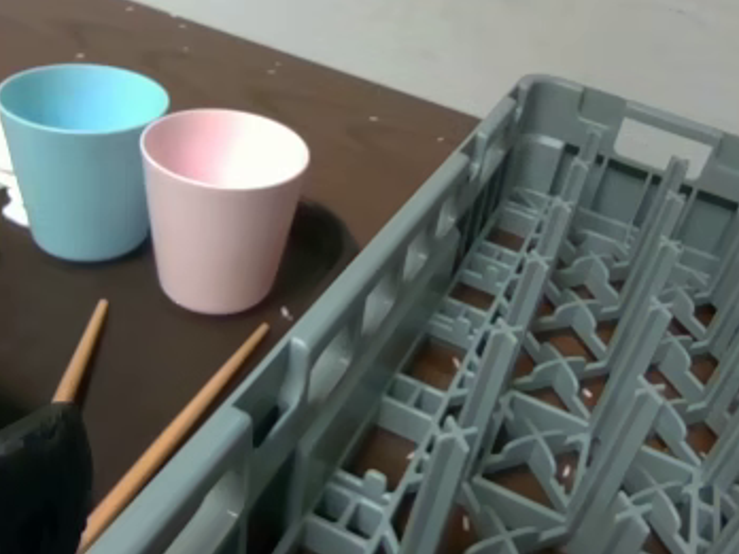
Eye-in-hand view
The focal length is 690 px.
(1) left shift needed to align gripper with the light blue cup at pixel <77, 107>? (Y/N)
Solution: Y
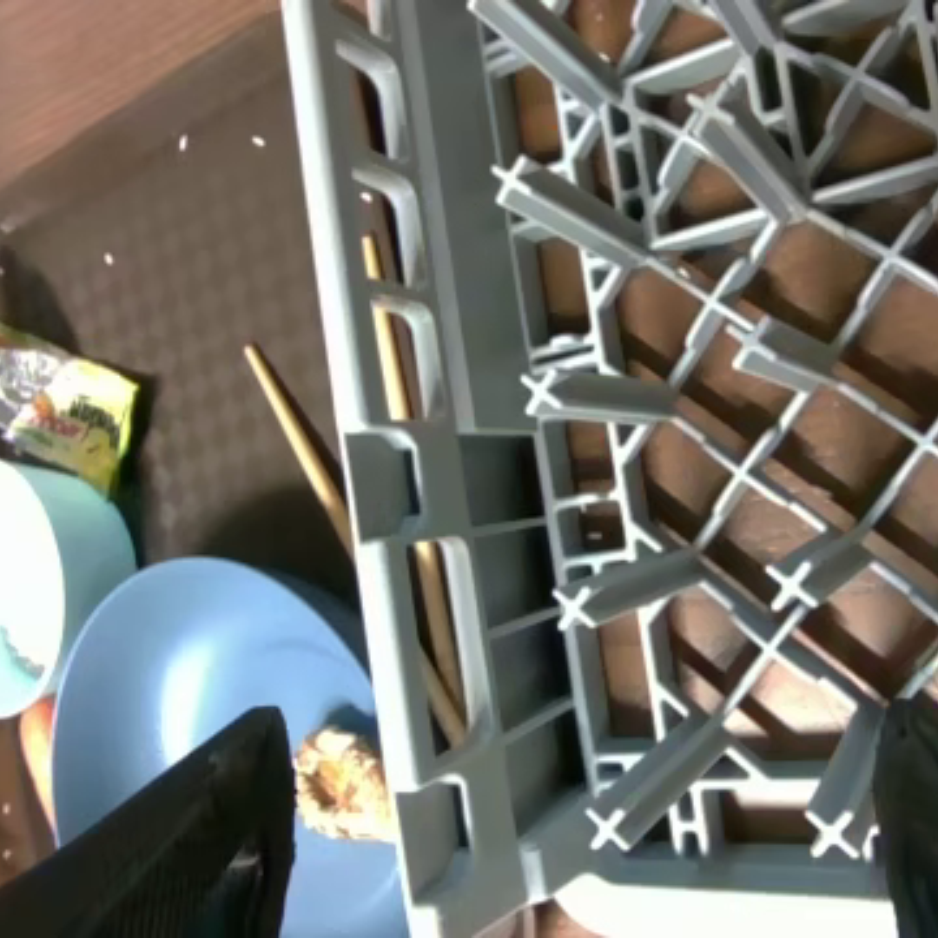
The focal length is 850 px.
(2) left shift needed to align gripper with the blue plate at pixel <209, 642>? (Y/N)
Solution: Y
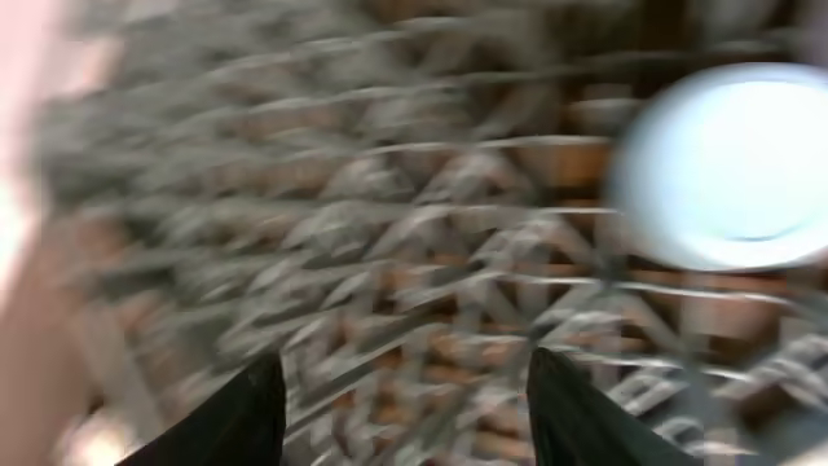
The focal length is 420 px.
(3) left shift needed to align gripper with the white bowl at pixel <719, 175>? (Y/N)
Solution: N
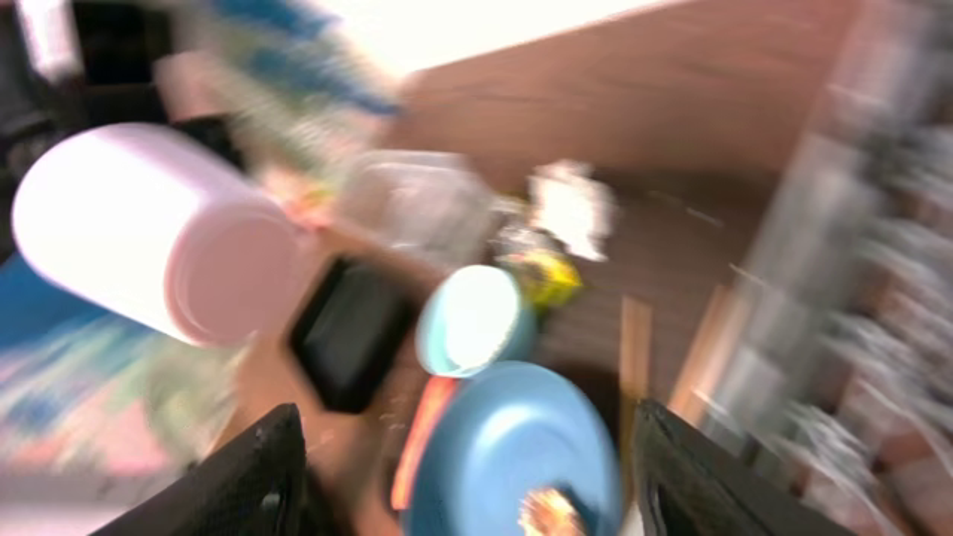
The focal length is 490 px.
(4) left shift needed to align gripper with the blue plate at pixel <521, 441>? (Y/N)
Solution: N
